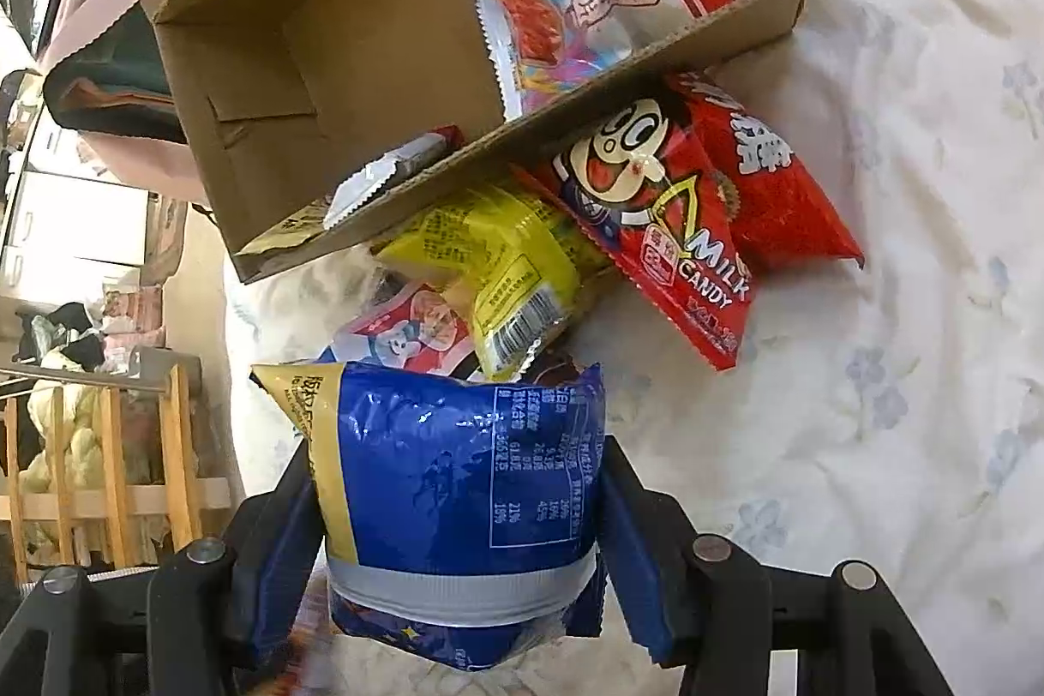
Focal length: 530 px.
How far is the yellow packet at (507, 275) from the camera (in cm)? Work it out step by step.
True size ≈ 7.1 cm
Opposite edges: (438, 202), (560, 331)
Apparent size = √((560 - 438)² + (331 - 202)²) = 178 px
Depth = focal length × true size / apparent size = 530 × 7.1 / 178 = 21.1 cm
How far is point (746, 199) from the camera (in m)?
0.145
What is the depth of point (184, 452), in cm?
141.9
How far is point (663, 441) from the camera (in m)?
0.190
